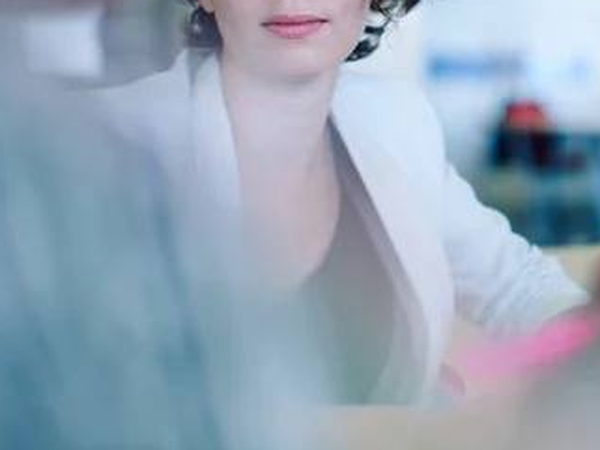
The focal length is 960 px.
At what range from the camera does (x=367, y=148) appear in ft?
1.51

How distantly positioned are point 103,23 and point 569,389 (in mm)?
187

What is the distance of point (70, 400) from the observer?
0.24 m

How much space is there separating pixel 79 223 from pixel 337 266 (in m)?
0.20

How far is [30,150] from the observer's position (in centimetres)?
24

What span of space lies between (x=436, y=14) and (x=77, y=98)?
0.24 meters

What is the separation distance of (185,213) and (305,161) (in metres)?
0.17

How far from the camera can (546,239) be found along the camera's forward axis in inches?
20.6

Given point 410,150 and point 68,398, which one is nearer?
point 68,398

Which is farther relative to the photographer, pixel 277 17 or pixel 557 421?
pixel 277 17

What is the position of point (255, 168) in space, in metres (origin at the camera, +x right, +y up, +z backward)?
(-0.02, 0.02, -0.41)

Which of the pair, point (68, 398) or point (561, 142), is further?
point (561, 142)

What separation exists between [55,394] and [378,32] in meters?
0.26

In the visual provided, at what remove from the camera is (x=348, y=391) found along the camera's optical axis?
39cm

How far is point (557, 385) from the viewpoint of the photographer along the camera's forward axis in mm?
294

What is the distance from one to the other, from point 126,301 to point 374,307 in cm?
22

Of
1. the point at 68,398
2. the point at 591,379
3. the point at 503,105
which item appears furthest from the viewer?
the point at 503,105

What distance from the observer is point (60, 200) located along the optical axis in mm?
242

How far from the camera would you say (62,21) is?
0.28 meters

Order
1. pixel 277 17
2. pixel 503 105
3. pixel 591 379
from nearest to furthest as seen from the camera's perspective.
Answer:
pixel 591 379
pixel 277 17
pixel 503 105

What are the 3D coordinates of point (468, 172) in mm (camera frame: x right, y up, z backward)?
(86, 27, -485)

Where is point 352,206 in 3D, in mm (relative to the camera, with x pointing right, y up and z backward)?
(25, 9, -455)

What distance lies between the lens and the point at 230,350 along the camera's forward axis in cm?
26
